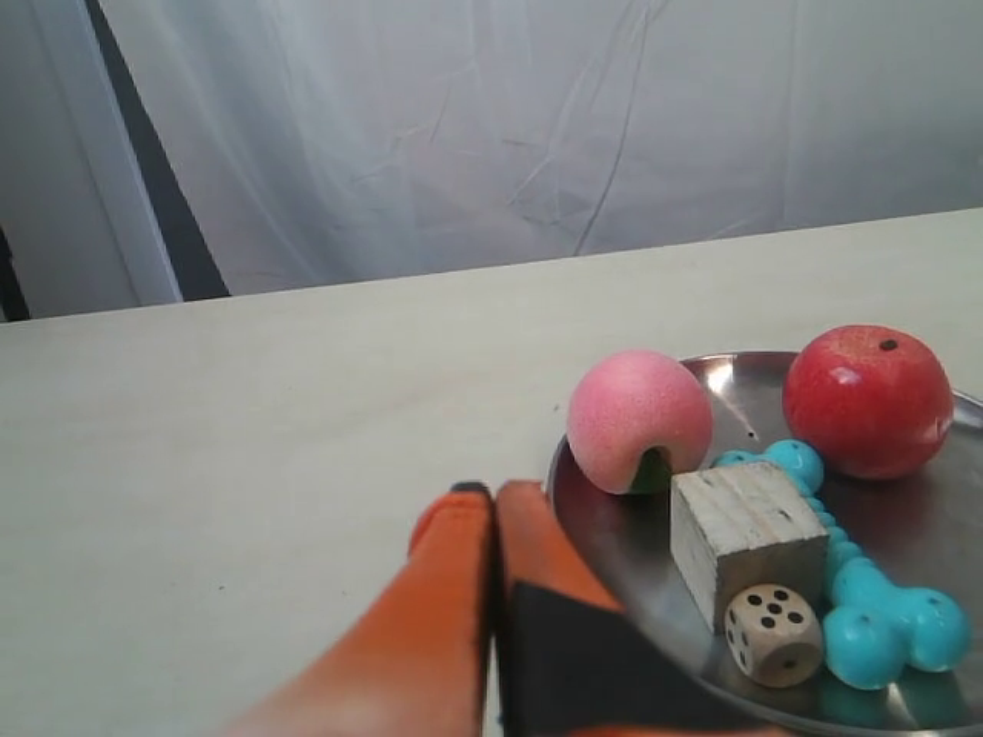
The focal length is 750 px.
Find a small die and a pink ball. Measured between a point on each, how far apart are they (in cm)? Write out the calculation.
Small die: pixel (773, 630), depth ≈ 29.0 cm
Pink ball: pixel (639, 403), depth ≈ 37.9 cm
Gap in the image plane ≈ 8.4 cm
Depth gap = 37.9 - 29.0 = 8.9 cm
Straight-line distance = sqrt(gap in the image plane^2 + depth gap^2) = sqrt(8.4^2 + 8.9^2) = 12.2 cm
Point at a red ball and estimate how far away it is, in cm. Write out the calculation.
Location: (868, 392)
Edge pixels: (868, 326), (868, 478)
Size in pixels = 478 - 326 = 152 px
Actual size ≈ 8.0 cm
Distance from the camera = focal length * actual size / size in pixels = 750 * 8.0 / 152 = 39.5 cm
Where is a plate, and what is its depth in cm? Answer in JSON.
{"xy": [919, 522], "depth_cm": 37.6}
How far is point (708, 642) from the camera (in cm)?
32.9
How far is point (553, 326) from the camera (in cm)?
59.2
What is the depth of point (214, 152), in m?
0.80
